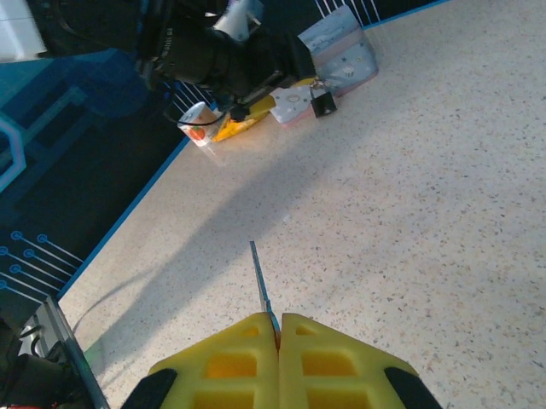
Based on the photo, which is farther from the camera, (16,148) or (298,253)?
(16,148)

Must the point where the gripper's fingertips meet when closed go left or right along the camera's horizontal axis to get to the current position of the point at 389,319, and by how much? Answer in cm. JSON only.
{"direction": "right", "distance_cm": 8.7}

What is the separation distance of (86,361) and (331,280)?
0.383m

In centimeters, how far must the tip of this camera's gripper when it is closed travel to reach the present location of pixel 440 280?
20.0

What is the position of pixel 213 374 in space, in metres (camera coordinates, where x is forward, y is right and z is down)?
(0.071, -0.013, 0.036)

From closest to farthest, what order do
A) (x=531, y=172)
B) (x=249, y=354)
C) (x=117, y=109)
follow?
(x=249, y=354) < (x=531, y=172) < (x=117, y=109)

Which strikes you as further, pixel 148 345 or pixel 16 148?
pixel 16 148

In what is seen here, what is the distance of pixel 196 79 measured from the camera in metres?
0.319

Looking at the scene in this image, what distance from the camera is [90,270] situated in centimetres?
66.2

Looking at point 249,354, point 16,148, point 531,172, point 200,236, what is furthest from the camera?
point 16,148

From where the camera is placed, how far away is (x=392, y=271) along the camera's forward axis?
27.7cm

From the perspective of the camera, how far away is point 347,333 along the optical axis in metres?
0.266

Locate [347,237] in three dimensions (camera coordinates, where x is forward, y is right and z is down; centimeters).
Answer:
(32.9, 7.2, 2.9)

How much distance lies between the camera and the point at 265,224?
0.419 m

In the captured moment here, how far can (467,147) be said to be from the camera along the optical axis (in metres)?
0.310

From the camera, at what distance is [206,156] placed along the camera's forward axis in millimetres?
676

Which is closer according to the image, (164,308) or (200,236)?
(164,308)

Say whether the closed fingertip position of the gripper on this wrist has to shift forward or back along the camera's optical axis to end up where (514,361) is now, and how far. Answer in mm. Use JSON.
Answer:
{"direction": "forward", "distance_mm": 102}

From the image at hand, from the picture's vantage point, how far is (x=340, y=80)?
491 mm

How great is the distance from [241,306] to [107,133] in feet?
1.933

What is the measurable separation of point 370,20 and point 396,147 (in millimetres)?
397

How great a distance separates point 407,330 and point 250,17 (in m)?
0.359

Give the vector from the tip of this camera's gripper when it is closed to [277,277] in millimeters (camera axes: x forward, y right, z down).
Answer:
(257, 2, 38)

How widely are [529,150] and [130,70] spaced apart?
0.782m

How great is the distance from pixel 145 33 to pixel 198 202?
12.57 inches

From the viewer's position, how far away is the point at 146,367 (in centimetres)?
38.1

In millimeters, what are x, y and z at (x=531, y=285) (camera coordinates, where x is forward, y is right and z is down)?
(214, 166, 50)
